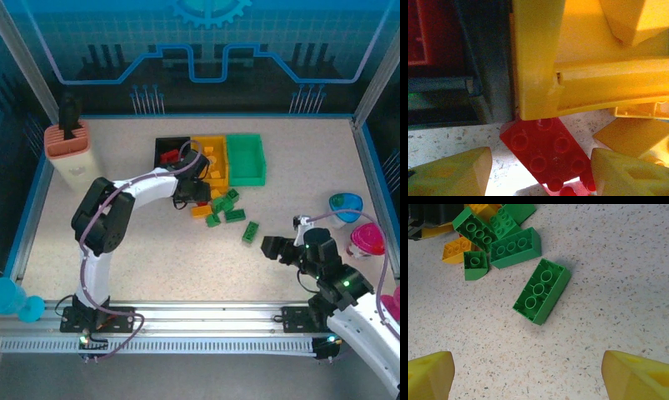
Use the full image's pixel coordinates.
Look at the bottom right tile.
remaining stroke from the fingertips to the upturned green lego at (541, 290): 12.3 cm.
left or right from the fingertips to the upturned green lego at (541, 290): Right.
